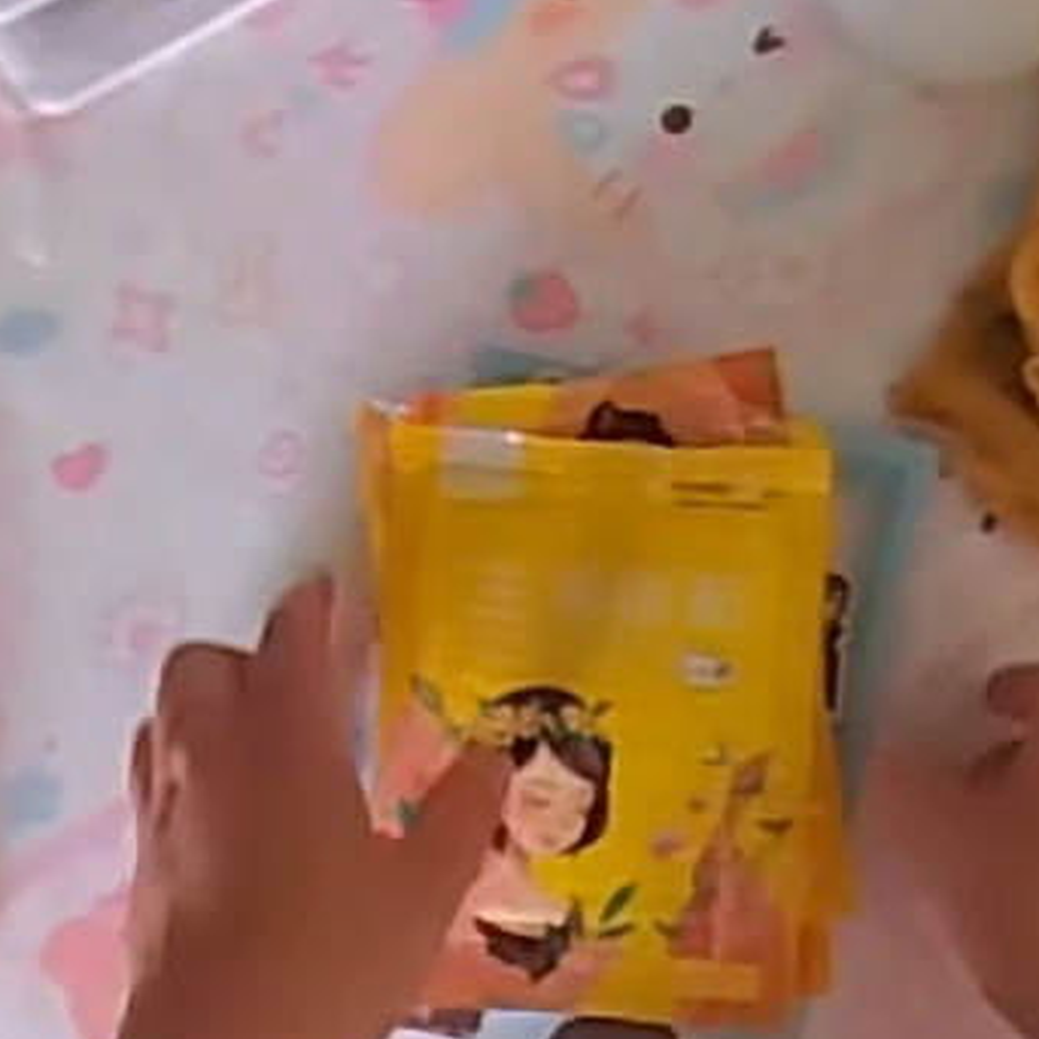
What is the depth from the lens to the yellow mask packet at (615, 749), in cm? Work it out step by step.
Edges: (611, 439), (615, 1025)
True span parallel to the image plane ≈ 16.1 cm
Span in the image = √((615 - 611)² + (1025 - 439)²) = 586 px
Focal length ≈ 2100 px
Distance from the camera = focal length · true span / span in the image = 2100 · 16.1 / 586 = 57.7 cm
